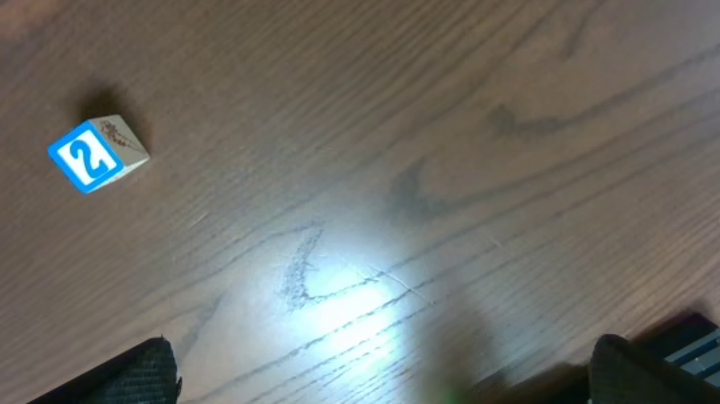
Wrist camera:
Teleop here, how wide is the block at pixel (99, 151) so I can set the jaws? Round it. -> approx. 4 centimeters
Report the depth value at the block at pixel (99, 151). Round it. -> approx. 22 centimeters
